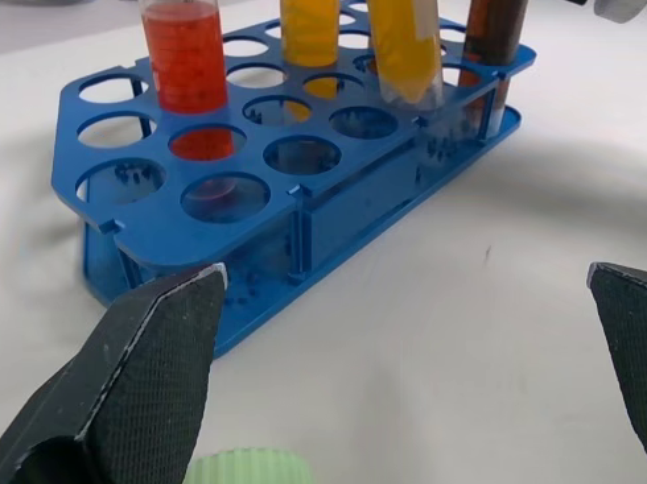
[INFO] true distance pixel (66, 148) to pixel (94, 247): 40 millimeters
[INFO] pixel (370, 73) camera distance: 255 millimeters
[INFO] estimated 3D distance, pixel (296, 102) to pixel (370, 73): 47 millimeters
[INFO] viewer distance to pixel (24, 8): 455 millimeters
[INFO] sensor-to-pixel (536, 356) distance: 176 millimeters
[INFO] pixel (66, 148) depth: 198 millimeters
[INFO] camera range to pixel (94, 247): 213 millimeters
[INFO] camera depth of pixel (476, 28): 257 millimeters
